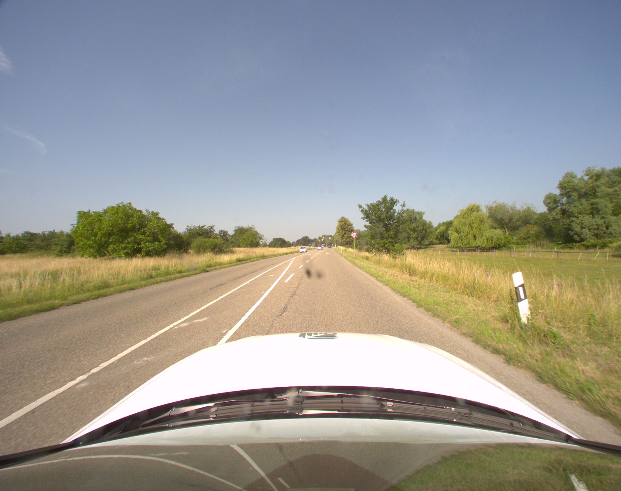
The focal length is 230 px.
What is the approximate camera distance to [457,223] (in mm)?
66350

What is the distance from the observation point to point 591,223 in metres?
52.3

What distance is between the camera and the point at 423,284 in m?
8.47

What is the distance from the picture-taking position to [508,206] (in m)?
77.9

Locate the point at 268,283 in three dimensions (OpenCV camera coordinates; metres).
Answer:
(-1.91, 1.62, 9.61)

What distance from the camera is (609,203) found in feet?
167

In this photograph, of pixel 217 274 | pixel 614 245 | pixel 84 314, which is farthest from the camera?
pixel 614 245

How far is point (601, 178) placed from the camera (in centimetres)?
5228

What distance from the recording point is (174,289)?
871cm

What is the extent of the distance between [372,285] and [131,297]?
27.2 feet

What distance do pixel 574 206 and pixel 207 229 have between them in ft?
319

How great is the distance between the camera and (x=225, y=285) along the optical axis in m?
9.37

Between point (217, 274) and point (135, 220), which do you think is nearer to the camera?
point (217, 274)

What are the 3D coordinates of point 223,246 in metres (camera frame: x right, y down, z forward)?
(-19.53, 0.54, 49.69)

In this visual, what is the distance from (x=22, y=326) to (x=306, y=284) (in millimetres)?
7217

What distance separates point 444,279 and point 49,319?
11316 millimetres

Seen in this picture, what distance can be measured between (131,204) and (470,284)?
36.4m

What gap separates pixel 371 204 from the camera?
891 inches

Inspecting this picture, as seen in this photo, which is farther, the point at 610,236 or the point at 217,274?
the point at 610,236

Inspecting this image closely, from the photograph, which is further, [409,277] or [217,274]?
[217,274]

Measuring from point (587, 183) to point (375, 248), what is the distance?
209ft

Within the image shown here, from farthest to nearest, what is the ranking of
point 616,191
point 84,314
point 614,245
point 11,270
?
1. point 616,191
2. point 614,245
3. point 11,270
4. point 84,314

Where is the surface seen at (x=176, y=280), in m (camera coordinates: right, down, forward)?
(-6.73, 1.75, 11.28)
